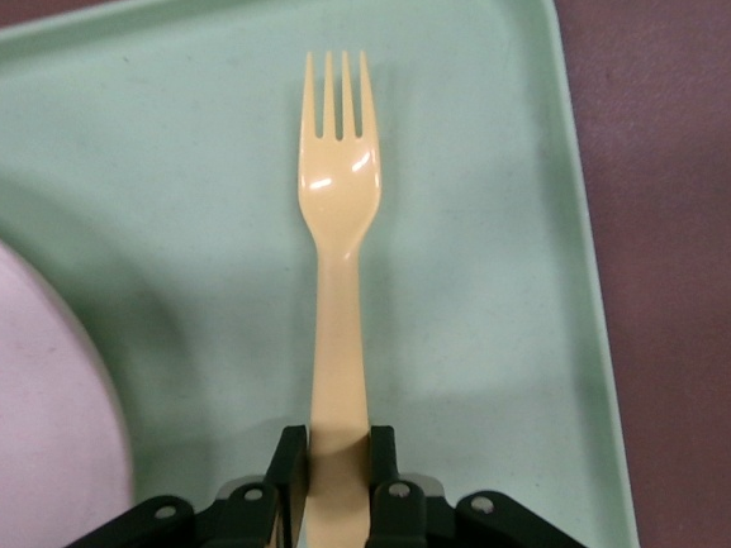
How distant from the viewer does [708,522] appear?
17.3 centimetres

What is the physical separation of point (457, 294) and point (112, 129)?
12.6 cm

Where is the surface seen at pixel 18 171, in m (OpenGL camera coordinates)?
(-0.115, 0.034, -0.163)

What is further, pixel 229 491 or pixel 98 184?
pixel 98 184

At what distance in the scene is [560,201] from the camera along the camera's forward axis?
0.513ft

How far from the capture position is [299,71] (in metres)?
0.155

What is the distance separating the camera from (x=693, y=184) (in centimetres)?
15.8

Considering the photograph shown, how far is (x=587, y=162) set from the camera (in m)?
0.159

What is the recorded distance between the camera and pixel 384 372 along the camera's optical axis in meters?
0.167

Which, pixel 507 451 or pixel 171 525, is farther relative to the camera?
pixel 507 451

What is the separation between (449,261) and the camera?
0.161m

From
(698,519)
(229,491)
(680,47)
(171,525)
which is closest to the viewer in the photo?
(171,525)

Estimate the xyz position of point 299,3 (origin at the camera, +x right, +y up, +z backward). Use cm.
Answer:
(-2.1, 8.5, -15.3)

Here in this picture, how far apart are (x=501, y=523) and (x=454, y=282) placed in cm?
7.8

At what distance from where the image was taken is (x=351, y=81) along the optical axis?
0.151m

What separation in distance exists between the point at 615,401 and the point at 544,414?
0.023 m

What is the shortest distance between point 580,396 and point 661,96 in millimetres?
101

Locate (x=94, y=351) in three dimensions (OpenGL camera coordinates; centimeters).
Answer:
(-9.3, -2.7, -16.8)

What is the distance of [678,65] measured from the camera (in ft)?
0.502

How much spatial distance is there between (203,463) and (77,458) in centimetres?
4.4

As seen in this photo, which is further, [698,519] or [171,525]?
[698,519]

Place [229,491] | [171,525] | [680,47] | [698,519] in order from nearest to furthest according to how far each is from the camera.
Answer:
1. [171,525]
2. [229,491]
3. [680,47]
4. [698,519]

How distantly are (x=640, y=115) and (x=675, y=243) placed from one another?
0.044 metres
